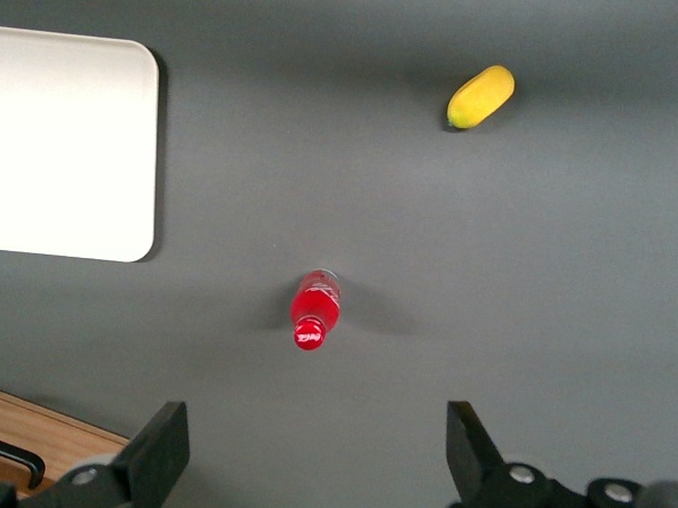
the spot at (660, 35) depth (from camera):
53.3 cm.
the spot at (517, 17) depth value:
52.8 cm.
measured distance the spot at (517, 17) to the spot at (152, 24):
43.7 cm.
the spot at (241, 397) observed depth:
59.4 cm.
